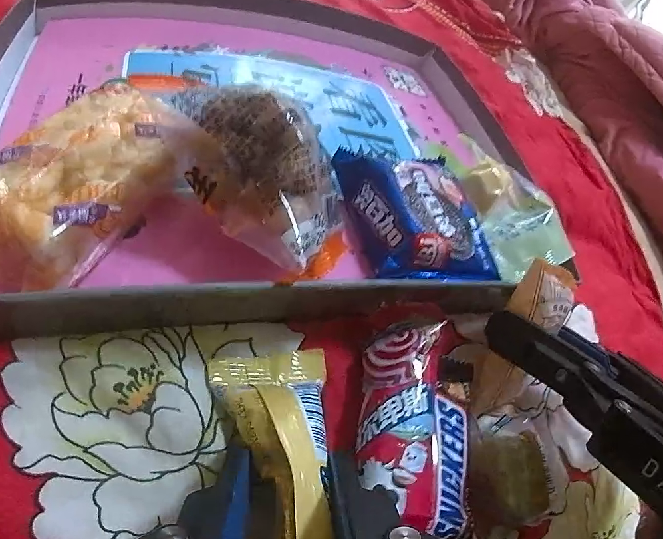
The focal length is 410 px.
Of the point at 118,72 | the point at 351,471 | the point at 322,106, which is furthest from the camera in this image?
the point at 322,106

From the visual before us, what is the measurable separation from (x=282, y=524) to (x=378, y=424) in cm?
4.7

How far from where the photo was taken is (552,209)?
0.21m

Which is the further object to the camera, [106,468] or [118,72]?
[118,72]

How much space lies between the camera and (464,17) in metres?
0.44

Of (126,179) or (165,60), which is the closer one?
(126,179)

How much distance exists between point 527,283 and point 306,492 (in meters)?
0.13

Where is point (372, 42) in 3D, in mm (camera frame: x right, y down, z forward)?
(35, -181, 288)

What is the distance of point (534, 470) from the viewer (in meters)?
0.14

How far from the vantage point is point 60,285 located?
0.334 ft

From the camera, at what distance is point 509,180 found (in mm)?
216

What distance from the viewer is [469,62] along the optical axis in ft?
1.19

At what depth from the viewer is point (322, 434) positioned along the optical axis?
10.9cm

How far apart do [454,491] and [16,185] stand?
17.8 cm

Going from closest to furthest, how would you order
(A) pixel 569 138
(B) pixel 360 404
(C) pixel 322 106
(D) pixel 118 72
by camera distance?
(B) pixel 360 404 < (D) pixel 118 72 < (C) pixel 322 106 < (A) pixel 569 138

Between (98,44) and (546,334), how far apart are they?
271mm

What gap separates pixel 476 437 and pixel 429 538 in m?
0.09

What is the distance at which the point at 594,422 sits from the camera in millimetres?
110

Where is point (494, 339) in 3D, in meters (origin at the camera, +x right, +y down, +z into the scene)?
(0.068, 0.026, 0.159)

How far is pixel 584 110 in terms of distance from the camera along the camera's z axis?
0.58 m

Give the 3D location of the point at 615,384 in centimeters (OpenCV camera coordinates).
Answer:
(10.5, 3.5, 12.0)

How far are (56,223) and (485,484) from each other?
17.4 cm

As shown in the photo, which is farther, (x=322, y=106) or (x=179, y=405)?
(x=322, y=106)
